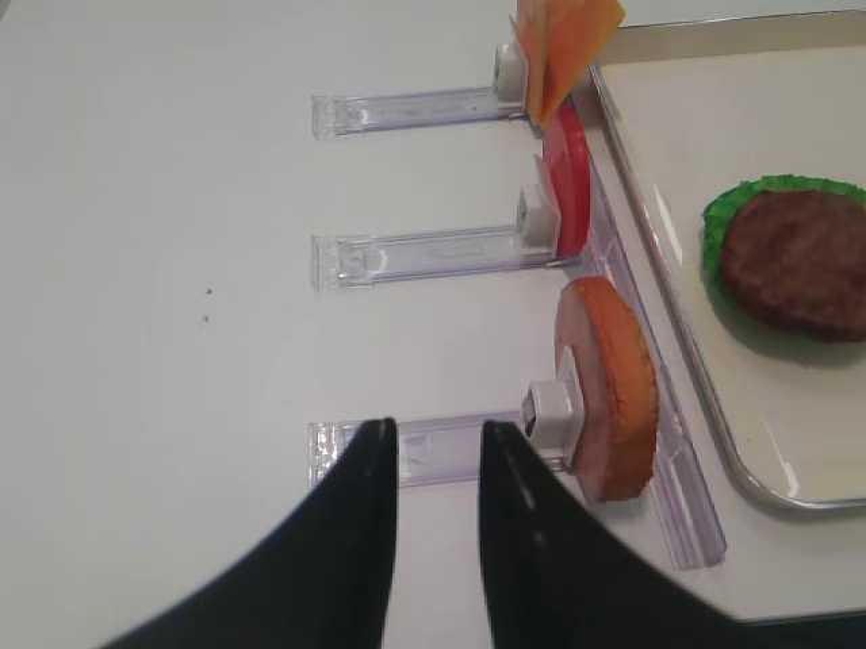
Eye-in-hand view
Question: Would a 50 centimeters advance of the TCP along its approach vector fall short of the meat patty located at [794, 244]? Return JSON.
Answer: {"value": false}

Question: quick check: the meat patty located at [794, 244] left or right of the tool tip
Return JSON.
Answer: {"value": "right"}

